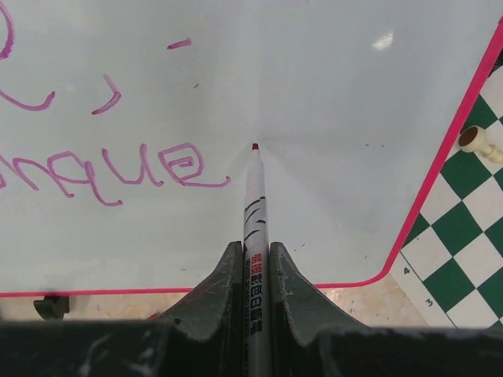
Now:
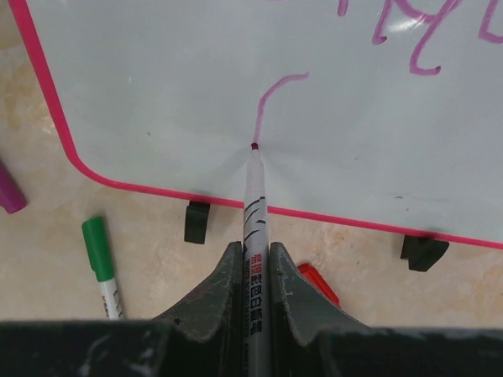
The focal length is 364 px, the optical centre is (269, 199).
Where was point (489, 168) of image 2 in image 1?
[210, 233]
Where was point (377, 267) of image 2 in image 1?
hidden
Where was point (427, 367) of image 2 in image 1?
on the gripper
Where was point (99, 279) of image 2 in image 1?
out of view
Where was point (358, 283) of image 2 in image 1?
hidden
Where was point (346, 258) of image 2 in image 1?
hidden
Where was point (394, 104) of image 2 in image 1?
[104, 212]
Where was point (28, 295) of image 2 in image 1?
out of view
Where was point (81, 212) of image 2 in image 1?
out of view
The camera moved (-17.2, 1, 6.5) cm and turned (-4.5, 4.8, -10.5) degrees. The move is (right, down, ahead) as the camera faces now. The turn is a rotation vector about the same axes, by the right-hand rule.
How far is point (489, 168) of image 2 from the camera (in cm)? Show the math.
Match in image 1: (210, 233)
Lens distortion: small
With the camera's turn undone = (210, 233) rotated by (4.5, -4.8, 10.5) degrees = (176, 191)
Shift in x = 176 - 489 = -313 px
Pixels from centre = 176 - 269 = -93 px
Depth = (focal length · move right - pixels from centre · move ahead) / shift = (364 · (-17.2) - (-93) · 6.5) / (-313) = (-6260.8 - (-604.5)) / (-313) = -5656.3 / (-313) = 18.1 cm
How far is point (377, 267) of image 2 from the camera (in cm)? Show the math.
Match in image 1: hidden, so can't triangulate
Depth by eye ≈ 26.2 cm
